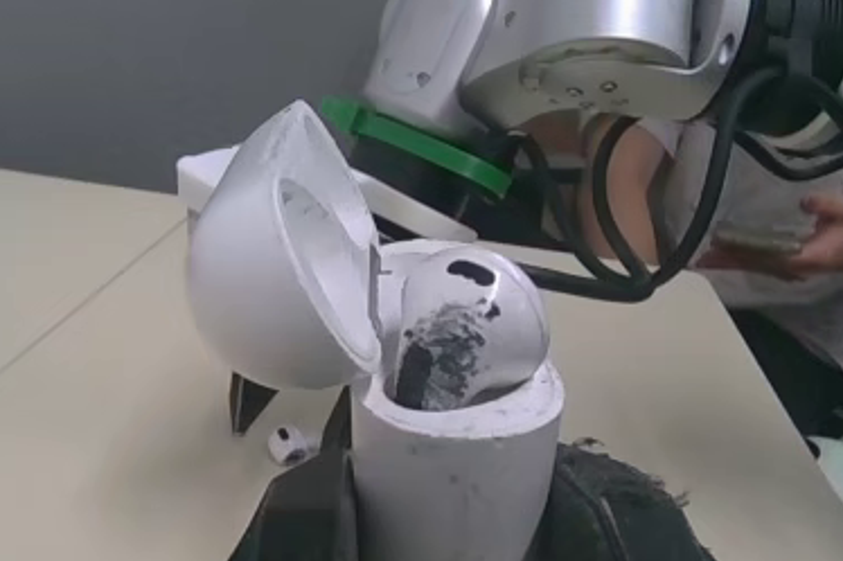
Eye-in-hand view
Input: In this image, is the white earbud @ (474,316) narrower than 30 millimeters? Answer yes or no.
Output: yes
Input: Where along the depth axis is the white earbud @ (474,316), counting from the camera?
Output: It's 0.080 meters away.
